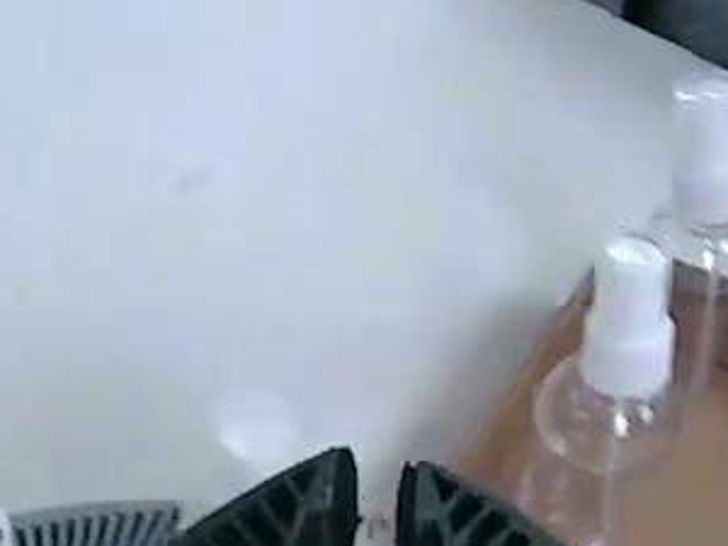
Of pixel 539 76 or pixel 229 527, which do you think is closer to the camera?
pixel 229 527

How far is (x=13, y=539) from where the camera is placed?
21.0cm

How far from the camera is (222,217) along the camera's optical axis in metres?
0.481

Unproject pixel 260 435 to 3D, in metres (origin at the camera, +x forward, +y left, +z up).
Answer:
(0.404, 0.038, -0.060)

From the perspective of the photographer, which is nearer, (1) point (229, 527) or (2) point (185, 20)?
(1) point (229, 527)

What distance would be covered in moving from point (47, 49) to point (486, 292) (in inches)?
9.88

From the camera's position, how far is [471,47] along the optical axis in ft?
1.811

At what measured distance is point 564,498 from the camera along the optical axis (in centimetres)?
38.2

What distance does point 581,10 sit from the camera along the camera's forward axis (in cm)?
56.9

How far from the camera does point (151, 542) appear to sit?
0.227m

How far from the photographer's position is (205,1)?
57.2 centimetres

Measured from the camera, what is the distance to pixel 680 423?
0.416m

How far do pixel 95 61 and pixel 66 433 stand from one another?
211 millimetres

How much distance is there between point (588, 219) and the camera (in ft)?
1.579

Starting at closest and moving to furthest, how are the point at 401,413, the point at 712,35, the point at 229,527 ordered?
the point at 229,527, the point at 401,413, the point at 712,35

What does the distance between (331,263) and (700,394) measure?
6.31 inches

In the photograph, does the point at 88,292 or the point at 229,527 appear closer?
the point at 229,527

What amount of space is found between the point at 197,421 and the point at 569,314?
0.468ft

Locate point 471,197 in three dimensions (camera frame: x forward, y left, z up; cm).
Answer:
(49.0, -4.9, 3.4)

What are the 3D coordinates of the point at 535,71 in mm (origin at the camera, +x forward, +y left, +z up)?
(542, -85, 100)

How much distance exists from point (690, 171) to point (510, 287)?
0.438 feet

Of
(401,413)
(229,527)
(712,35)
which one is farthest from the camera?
(712,35)

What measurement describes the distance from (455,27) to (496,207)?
4.85 inches
